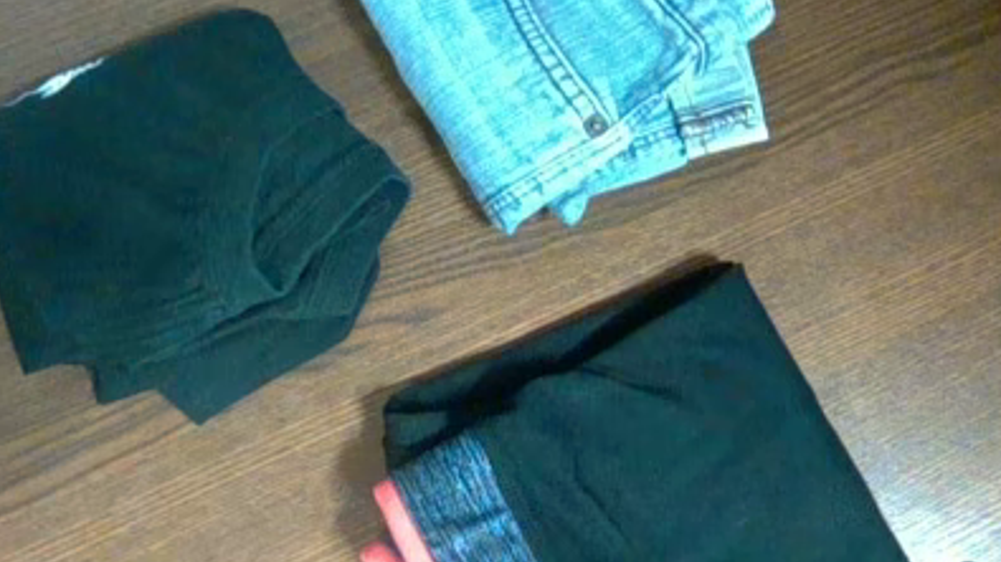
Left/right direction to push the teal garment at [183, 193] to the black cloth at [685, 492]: right.
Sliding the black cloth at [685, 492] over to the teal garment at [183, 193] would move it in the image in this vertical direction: up.
